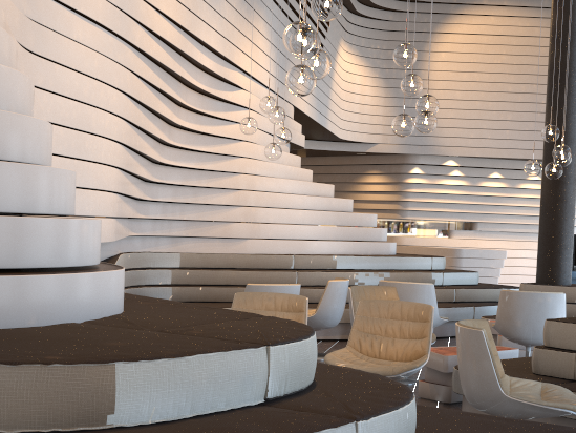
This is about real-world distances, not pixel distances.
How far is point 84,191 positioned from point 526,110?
13.8 m

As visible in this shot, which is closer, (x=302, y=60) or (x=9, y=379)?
(x=9, y=379)

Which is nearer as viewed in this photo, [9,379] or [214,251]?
[9,379]

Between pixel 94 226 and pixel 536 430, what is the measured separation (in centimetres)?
177

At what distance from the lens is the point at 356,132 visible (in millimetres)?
17883

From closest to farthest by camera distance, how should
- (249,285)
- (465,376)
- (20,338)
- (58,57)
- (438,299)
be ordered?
(20,338)
(465,376)
(58,57)
(249,285)
(438,299)

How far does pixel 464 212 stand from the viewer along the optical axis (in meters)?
19.8

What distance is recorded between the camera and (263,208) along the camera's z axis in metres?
10.6

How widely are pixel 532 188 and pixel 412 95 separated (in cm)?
1301

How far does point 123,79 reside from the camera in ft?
21.8

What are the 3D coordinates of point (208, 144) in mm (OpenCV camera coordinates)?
(-841, -751, 9779)

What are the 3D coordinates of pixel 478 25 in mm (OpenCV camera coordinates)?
(3663, -3643, 18203)

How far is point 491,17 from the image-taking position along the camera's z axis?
18.2 metres

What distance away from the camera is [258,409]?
2.61 meters

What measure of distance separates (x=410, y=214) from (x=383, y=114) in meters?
2.19

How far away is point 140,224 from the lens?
9395 millimetres

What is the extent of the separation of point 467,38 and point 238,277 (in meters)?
9.84

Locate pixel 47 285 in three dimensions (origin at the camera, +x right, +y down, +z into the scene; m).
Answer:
(-0.76, 0.22, 2.90)

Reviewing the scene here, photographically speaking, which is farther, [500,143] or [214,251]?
[500,143]

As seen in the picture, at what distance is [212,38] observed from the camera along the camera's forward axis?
877 cm

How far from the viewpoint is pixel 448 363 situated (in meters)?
6.62

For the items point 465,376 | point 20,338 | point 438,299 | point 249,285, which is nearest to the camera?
point 20,338

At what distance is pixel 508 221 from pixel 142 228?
11.7 meters
